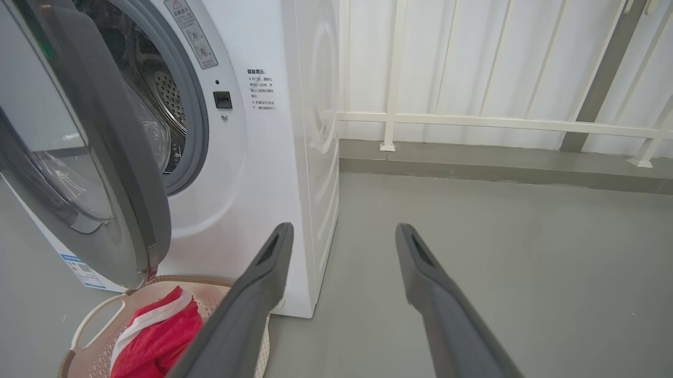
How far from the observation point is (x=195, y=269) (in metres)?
0.515

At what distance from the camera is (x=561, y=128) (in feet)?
3.650

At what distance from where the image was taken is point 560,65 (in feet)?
3.419

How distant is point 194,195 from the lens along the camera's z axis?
1.428 feet

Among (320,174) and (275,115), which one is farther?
(320,174)

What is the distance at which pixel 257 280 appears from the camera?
0.259ft

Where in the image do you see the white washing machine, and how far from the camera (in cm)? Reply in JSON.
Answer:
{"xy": [263, 184], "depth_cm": 38.0}

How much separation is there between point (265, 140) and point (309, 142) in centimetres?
9.0

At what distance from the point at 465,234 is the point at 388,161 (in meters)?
0.480

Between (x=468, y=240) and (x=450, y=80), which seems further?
(x=450, y=80)

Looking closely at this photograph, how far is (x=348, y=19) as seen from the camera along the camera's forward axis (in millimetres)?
1040

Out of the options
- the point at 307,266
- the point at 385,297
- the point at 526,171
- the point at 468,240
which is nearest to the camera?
the point at 307,266

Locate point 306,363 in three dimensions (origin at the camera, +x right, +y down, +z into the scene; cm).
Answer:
(-5.7, 29.5, 49.8)

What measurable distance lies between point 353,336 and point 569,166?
1224 mm

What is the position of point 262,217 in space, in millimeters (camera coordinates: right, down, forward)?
(-120, 9, 415)

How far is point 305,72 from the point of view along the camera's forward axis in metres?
0.360

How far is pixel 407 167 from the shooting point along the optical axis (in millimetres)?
1167

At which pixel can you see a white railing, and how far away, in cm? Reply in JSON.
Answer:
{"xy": [473, 121], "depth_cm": 113.5}

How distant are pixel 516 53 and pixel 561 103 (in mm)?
319
